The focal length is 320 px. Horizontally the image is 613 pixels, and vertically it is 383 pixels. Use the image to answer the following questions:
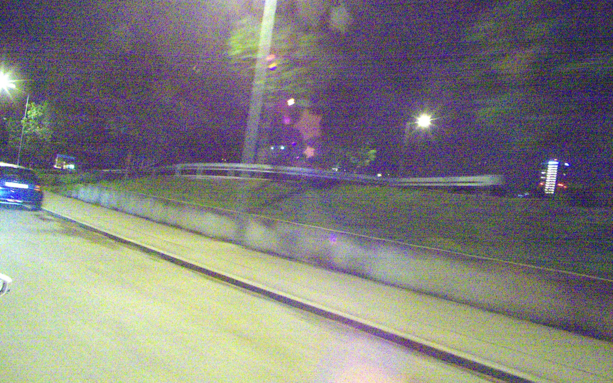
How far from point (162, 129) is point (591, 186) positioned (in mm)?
17943

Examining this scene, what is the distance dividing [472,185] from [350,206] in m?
4.15

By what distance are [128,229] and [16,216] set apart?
12.1 feet

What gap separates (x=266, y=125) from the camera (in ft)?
38.7

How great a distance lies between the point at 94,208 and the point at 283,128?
921 centimetres

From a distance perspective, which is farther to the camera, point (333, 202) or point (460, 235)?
point (333, 202)

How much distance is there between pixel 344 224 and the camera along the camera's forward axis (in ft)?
26.5

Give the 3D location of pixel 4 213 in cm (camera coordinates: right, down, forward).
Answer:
(-1003, 41, 1041)

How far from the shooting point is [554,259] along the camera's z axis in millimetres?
5785

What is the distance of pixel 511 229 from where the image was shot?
6964mm

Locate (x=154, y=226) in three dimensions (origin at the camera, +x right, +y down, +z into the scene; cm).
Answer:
(-538, 87, 1103)

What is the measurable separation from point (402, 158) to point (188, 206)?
24.0 meters

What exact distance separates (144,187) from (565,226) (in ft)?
49.8

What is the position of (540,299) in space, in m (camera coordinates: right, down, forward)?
(3.97, 1.63, 5.39)

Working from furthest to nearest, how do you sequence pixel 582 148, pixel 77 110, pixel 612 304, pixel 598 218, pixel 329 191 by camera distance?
pixel 77 110, pixel 329 191, pixel 582 148, pixel 598 218, pixel 612 304

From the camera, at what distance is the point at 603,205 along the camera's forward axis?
7696mm

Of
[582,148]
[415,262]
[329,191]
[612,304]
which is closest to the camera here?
[612,304]

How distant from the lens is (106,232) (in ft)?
29.0

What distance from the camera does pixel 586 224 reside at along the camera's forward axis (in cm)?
620

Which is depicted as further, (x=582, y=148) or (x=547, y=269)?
(x=582, y=148)

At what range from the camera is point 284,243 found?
8392mm

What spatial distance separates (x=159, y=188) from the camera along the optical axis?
45.1 feet

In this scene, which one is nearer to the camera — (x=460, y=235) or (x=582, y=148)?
(x=460, y=235)
